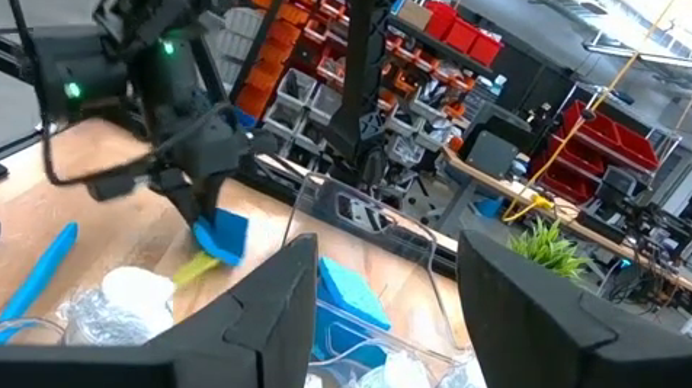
### Forward distance along the tool axis, fingertips to the sponge @ (x=220, y=239)?
13.1 inches.

### how much left or right till im lined up with the sponge @ (x=220, y=239)
Left by 5.2 inches.

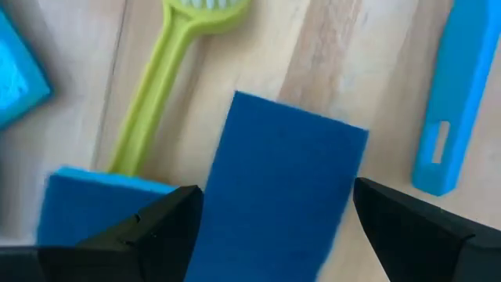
### Forward distance along the tool axis, fingertips to the yellow-green brush @ (x=156, y=93)?
1.1 inches.

### how much left or right till im lined up with the yellow-green brush @ (x=156, y=93)
Left by 2.2 inches.

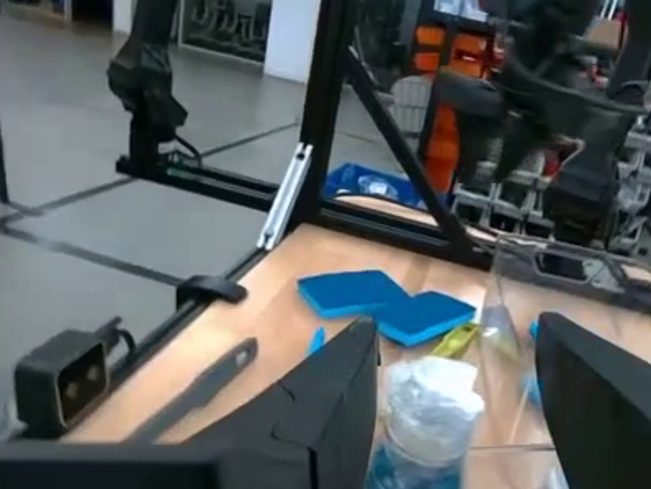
### Forward distance along the tool axis, fingertips to the white bottle cap @ (x=432, y=393)?
2.1 inches.

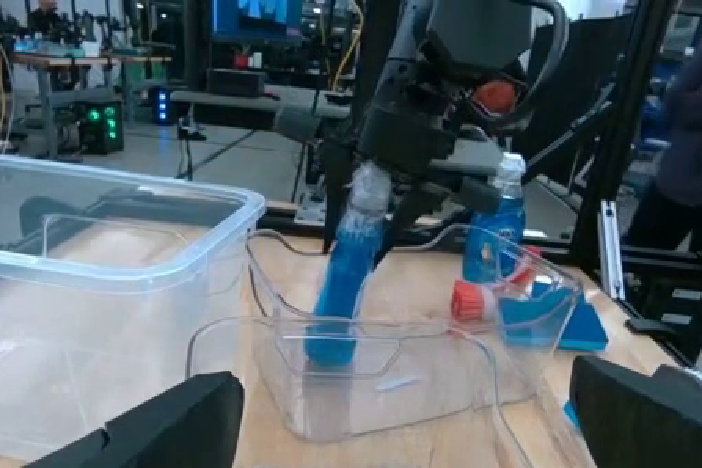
### Forward distance along the tool axis, fingertips to the white cap @ (x=368, y=192)?
9.8 inches.

